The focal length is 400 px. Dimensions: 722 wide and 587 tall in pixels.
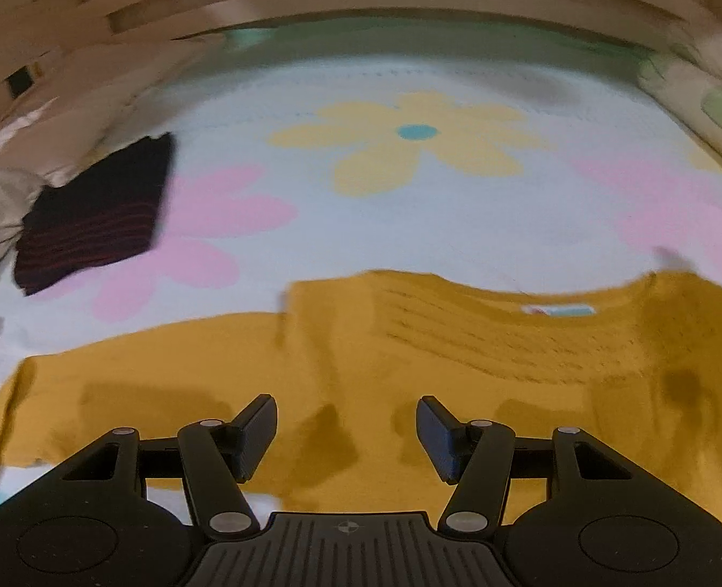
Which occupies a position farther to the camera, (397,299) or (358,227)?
(358,227)

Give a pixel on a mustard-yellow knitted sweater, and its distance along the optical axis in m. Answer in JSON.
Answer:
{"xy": [460, 384], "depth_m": 0.234}

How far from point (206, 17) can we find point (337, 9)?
319 mm

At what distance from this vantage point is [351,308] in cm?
27.4

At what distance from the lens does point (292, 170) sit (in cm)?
40.5

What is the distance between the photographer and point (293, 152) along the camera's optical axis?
42.8 centimetres

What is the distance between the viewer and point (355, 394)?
23.2cm

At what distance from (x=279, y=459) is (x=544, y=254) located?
0.256 m

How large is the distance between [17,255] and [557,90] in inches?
31.64

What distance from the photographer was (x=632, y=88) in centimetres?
59.9

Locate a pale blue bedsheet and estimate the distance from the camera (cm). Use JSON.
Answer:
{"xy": [406, 222], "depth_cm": 34.1}

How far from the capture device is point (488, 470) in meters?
0.079

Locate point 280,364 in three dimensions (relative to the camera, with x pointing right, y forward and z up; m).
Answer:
(-0.051, 0.251, -0.045)

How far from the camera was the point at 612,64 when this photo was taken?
683 mm

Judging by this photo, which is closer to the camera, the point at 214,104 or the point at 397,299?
the point at 397,299

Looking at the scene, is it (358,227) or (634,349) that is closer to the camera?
(634,349)

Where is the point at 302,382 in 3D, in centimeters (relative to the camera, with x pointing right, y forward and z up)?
(-3.6, 23.9, -5.4)

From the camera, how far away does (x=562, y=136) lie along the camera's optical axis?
44.6cm
